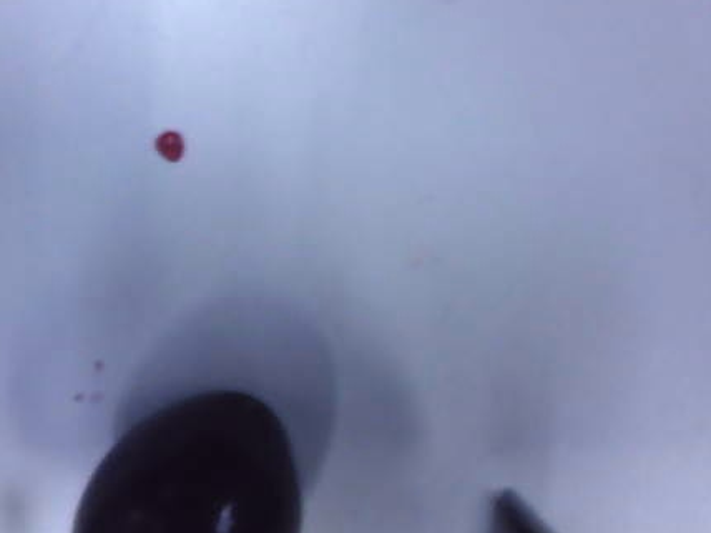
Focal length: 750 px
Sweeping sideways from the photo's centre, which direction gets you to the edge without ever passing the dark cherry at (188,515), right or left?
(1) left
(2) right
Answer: 2
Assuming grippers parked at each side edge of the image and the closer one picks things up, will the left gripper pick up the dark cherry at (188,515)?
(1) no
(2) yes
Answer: 2
